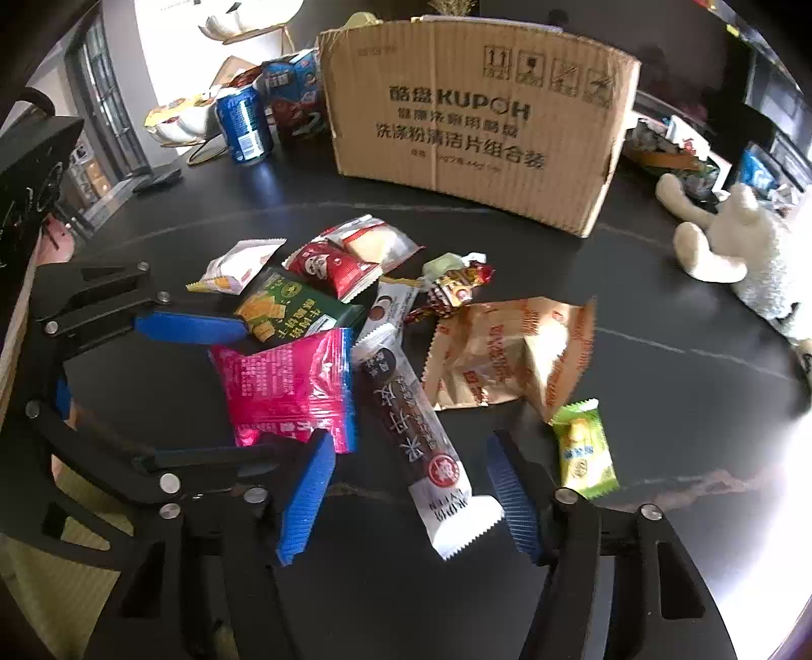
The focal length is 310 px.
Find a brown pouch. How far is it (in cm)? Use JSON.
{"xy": [531, 347], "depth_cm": 11.8}
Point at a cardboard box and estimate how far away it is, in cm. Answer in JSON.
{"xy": [506, 115], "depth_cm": 15.6}
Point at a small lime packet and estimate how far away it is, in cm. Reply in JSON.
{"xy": [587, 470], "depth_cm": 11.9}
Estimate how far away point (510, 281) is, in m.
0.19
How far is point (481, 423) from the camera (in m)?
0.15
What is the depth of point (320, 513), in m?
0.13
